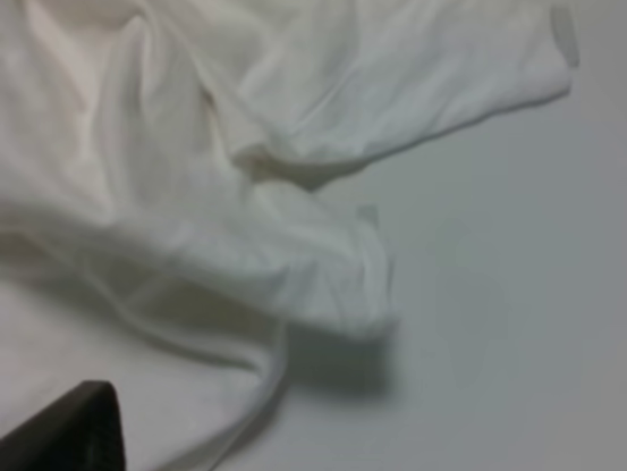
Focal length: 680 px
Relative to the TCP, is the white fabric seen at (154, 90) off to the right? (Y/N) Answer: N
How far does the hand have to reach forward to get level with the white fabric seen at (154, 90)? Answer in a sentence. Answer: For the fingertips to be even with the white fabric seen at (154, 90), the arm must advance 14.8 cm.
